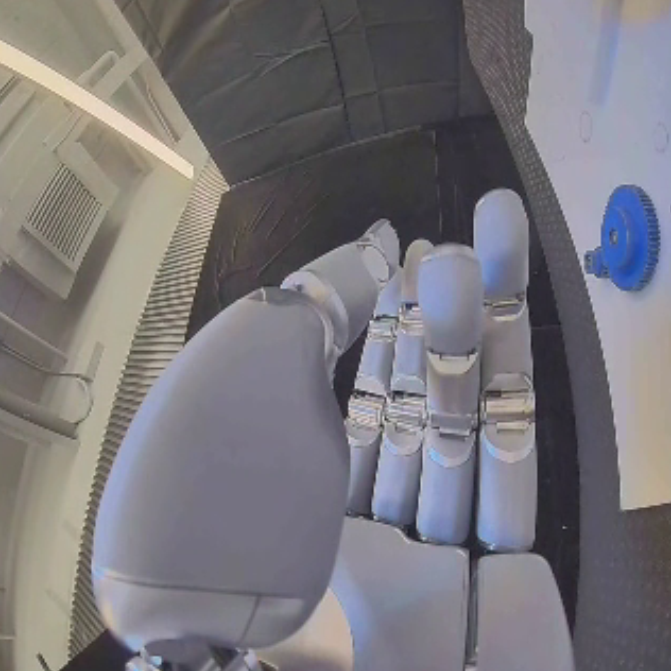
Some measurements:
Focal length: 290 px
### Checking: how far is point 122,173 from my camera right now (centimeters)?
178.2 centimeters

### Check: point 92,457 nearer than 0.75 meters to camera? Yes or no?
No

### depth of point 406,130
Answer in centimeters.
111.1 centimeters

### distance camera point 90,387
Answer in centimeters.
118.5 centimeters

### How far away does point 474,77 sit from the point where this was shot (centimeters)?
91.9 centimeters

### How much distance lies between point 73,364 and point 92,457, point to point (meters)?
0.667 meters

